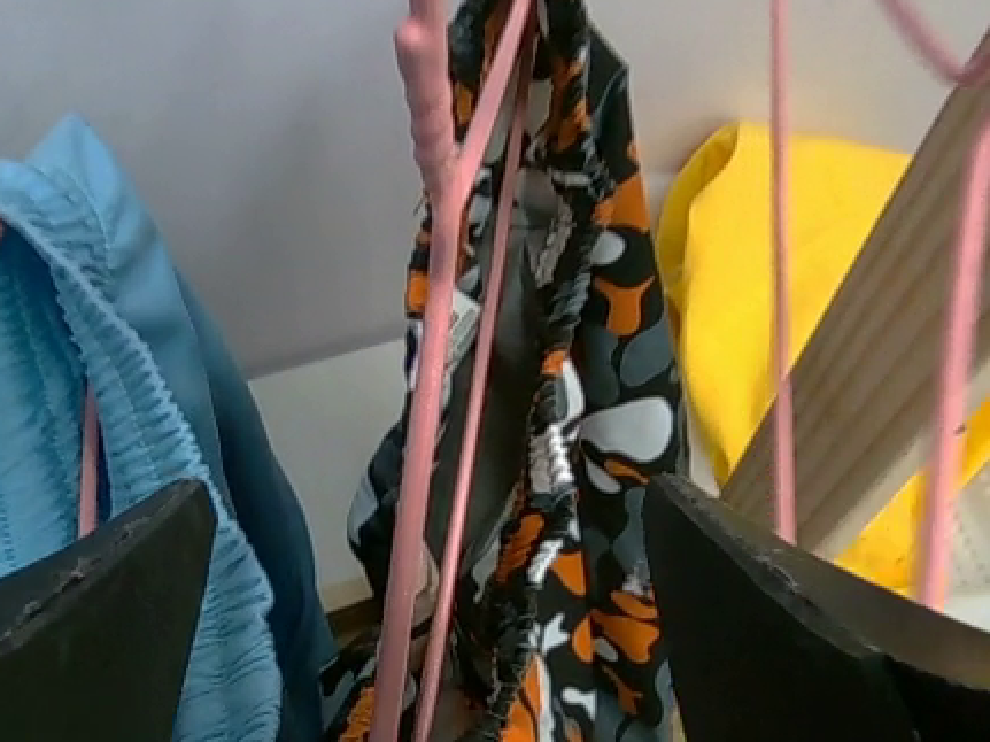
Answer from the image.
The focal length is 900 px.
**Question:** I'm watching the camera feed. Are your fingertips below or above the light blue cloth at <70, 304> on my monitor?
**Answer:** below

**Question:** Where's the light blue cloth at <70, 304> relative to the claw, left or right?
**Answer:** left

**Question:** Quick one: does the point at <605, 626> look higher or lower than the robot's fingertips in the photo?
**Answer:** lower

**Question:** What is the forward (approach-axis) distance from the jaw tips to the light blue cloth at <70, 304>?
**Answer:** around 66 mm

